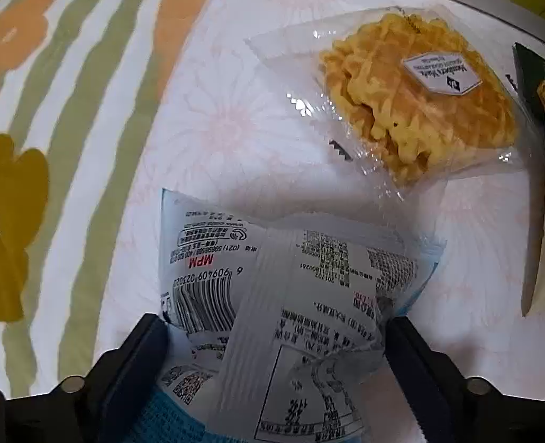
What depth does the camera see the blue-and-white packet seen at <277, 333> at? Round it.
8 cm
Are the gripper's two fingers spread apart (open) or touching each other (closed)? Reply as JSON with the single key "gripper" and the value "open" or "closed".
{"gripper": "open"}
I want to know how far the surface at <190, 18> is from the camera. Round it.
36 cm
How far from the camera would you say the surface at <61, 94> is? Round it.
39 cm
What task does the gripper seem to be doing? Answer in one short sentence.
It seems to be picking up or putting down a packet on a table.
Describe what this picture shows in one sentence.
Two black gripper fingers are on either side of a shiny pale blue and white packet on a patterned surface, with a clear packet of golden-yellow food lying behind it.
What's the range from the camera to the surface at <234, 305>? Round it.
9 cm
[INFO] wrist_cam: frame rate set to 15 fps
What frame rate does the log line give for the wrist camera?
15 fps
